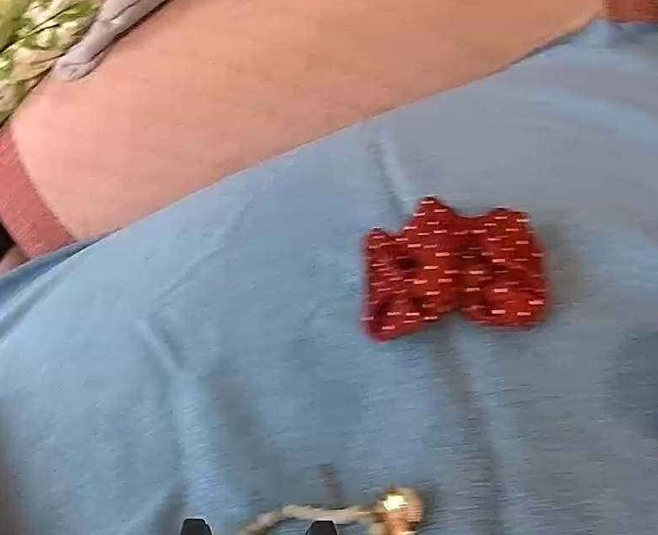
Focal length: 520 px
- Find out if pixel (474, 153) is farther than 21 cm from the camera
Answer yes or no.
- Yes.
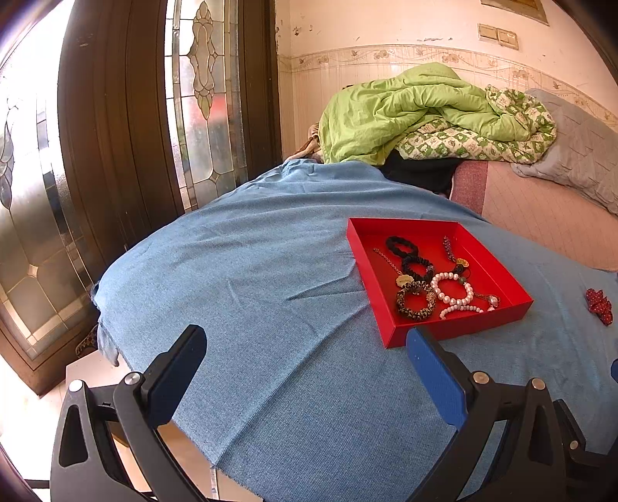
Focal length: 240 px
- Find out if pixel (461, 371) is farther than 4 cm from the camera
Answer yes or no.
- Yes.
